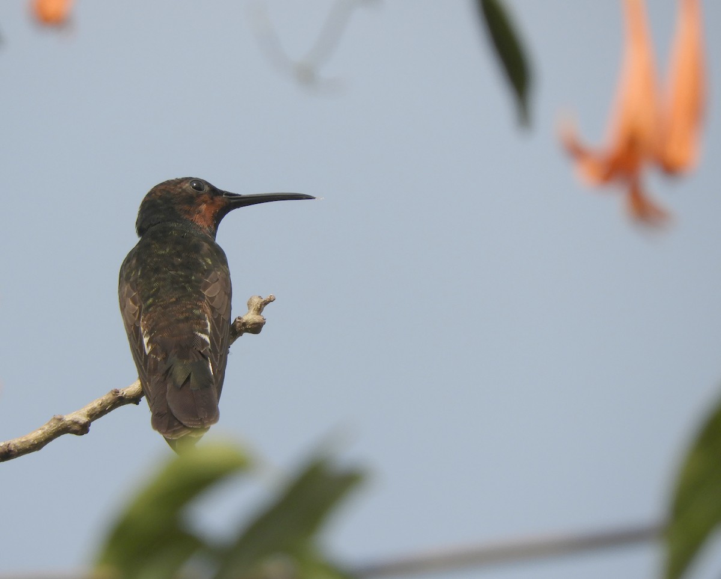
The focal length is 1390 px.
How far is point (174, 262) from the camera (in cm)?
46.3
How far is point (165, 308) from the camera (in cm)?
44.5
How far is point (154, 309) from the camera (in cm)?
44.8
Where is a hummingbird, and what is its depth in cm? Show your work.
Pixel: (181, 302)
Edges: (174, 450), (187, 177)
Span in the image = sqrt((187 - 174)**2 + (450 - 177)**2) = 273 px
Actual span ~ 8.8 cm
Depth = focal length * actual span / span in the image = 1390 * 8.8 / 273 = 44.8 cm
